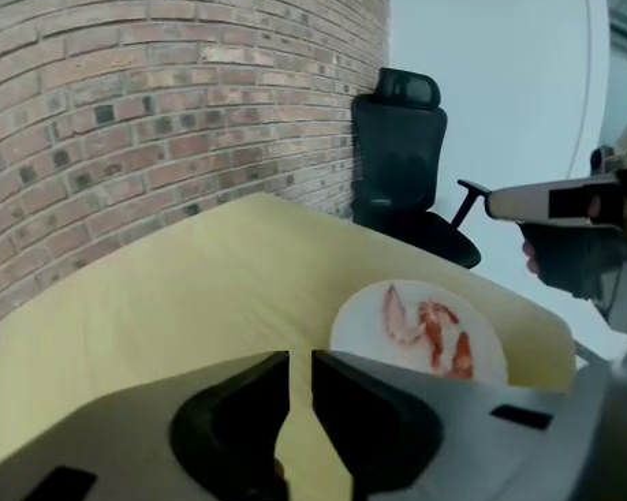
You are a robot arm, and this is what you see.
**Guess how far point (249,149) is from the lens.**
Roughly 22.9 in.

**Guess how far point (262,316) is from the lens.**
Roughly 7.5 in.

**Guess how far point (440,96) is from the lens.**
Roughly 31.0 in.

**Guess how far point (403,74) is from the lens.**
Roughly 30.0 in.

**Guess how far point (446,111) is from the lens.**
Roughly 35.4 in.

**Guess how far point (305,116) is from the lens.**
Roughly 27.0 in.

